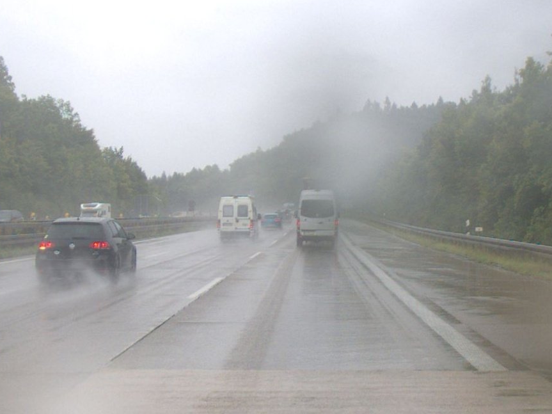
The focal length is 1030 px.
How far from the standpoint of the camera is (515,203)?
49108mm

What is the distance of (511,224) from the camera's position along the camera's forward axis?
48813 mm

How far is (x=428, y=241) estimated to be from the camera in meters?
53.0

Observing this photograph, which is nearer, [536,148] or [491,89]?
[536,148]

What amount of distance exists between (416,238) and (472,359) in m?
46.3

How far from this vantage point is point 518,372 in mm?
9973

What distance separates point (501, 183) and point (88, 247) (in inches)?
1501

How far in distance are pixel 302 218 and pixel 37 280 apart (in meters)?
27.8

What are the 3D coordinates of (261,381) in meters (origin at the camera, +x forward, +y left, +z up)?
(9.44, 0.13, -1.51)

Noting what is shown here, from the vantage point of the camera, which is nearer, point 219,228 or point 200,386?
point 200,386

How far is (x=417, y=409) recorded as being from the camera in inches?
312

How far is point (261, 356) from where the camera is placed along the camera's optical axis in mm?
11012

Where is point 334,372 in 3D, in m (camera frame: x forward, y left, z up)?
(9.81, -0.56, -1.50)

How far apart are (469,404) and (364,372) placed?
71.2 inches

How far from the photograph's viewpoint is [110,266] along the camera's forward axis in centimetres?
2153

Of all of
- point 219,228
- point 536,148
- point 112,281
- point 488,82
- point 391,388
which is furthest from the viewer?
point 488,82

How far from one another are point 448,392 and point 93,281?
1134 cm

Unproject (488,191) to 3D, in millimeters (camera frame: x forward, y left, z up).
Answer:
(58549, -12151, 851)

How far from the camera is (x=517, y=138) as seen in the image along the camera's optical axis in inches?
1993

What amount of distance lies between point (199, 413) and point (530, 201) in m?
43.8

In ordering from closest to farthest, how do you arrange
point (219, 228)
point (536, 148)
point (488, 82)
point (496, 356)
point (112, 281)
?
point (496, 356) < point (112, 281) < point (536, 148) < point (219, 228) < point (488, 82)

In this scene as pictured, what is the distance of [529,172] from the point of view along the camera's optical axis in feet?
160

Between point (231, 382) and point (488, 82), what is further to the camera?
point (488, 82)
